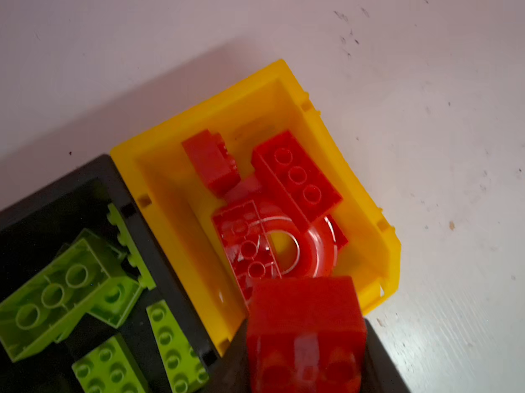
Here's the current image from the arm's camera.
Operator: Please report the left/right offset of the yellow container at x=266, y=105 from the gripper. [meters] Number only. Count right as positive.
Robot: -0.025
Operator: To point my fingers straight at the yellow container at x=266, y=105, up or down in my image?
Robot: up
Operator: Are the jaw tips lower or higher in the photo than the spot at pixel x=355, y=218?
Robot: lower
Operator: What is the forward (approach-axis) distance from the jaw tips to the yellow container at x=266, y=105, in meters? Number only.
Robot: 0.142
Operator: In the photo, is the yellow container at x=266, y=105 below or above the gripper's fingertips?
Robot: above
